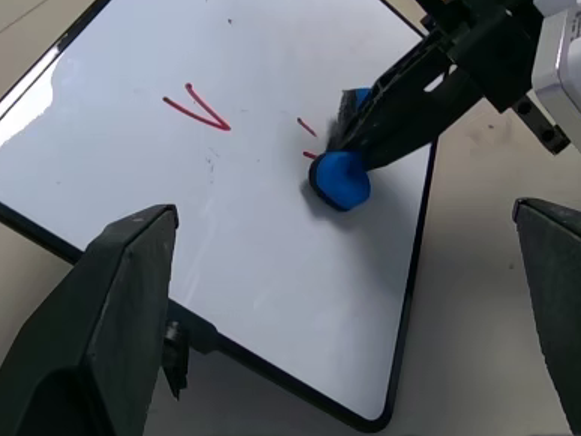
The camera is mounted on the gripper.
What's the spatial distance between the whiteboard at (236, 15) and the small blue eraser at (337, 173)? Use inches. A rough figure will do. Estimated: 4 in.
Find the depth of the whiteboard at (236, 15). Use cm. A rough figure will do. Around 32 cm.
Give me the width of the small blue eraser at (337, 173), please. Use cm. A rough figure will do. I'd say 3 cm.
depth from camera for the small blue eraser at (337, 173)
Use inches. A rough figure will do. Somewhere near 12 in.
